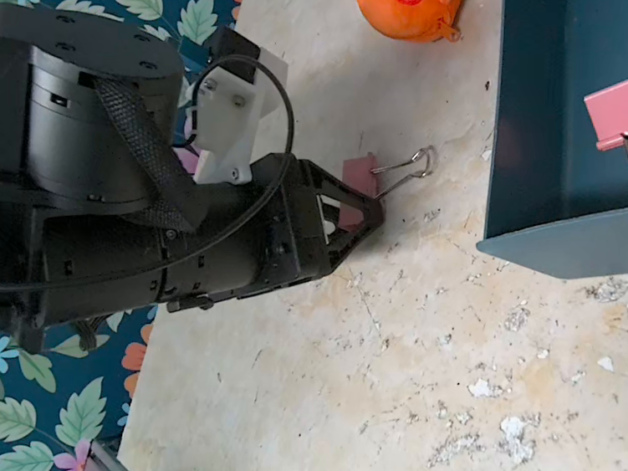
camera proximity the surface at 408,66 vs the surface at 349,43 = The surface at 408,66
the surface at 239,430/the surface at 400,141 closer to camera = The surface at 400,141
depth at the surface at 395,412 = 13 inches
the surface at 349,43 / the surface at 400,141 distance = 6 inches
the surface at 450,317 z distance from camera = 12 inches
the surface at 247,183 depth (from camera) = 13 inches
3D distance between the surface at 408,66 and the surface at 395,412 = 9 inches
